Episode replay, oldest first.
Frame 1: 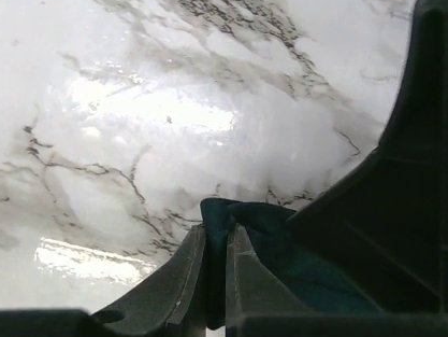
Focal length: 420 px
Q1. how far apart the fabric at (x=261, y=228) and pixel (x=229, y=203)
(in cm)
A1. The distance is about 1.8cm.

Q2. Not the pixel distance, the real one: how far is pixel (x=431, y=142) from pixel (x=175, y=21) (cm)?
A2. Roughly 14.0cm in a straight line.

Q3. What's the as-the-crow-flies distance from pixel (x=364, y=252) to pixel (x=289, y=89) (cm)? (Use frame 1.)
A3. The distance is about 9.0cm.

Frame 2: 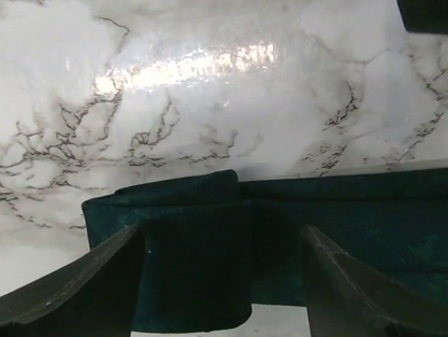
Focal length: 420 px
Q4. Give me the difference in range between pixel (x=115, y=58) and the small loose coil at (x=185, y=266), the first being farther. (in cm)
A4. About 3.5cm.

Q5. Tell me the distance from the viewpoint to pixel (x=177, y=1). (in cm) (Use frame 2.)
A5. Close to 18.1cm.

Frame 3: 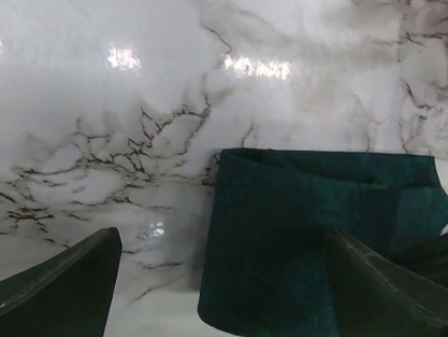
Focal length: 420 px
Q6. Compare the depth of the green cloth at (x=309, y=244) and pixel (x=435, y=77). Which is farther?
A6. Farther: pixel (x=435, y=77)

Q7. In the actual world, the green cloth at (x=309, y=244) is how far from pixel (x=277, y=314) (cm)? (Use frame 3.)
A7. Approximately 3.0cm.

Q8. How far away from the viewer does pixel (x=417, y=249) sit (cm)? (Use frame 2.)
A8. It's roughly 17.0cm from the lens.

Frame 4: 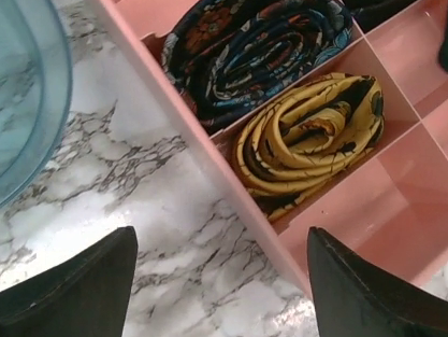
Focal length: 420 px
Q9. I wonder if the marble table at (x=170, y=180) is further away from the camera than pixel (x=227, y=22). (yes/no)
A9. yes

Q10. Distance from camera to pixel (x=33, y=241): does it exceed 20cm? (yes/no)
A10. yes

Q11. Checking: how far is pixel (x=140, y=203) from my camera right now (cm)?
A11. 27.5cm.

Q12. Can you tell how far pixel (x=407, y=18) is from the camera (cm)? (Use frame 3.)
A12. 23.3cm from the camera.

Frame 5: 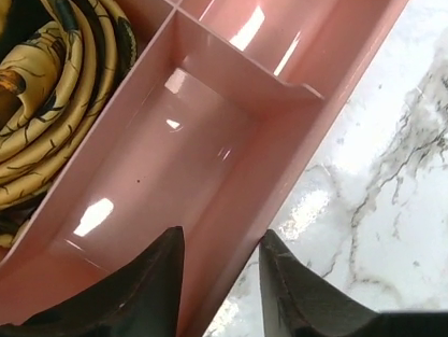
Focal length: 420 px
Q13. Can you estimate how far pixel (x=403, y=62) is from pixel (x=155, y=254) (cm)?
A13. roughly 18.8cm

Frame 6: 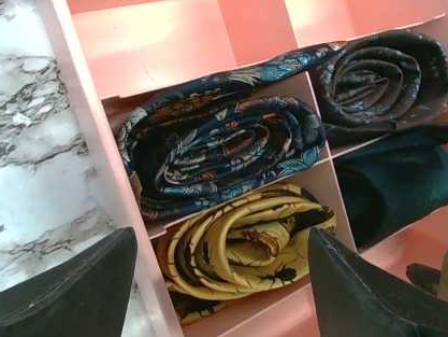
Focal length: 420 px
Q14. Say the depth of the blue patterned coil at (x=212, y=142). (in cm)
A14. That's 22.2cm.

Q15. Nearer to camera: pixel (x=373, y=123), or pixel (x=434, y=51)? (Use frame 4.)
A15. Pixel (x=373, y=123) is closer.

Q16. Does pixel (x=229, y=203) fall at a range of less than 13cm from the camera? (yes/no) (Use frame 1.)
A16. no

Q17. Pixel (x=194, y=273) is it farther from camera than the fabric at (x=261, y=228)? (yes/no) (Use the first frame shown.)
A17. no

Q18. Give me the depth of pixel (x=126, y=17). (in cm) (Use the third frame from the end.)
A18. Approximately 28.0cm.

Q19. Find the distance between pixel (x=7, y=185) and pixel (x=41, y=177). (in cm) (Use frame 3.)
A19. That's roughly 1.2cm.

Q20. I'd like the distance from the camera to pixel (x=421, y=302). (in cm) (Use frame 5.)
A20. About 23.3cm from the camera.

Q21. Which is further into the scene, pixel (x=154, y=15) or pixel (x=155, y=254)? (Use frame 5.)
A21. I'd go with pixel (x=154, y=15).

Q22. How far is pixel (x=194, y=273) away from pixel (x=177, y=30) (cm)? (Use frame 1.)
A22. Around 13.6cm.

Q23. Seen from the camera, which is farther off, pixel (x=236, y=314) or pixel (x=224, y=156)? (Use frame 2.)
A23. Pixel (x=224, y=156) sits farther back.

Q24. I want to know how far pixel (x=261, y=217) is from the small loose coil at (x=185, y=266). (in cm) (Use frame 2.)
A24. Approximately 4.4cm.

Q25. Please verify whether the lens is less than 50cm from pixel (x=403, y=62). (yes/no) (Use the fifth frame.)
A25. yes

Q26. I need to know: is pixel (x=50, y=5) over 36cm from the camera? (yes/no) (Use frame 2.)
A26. no

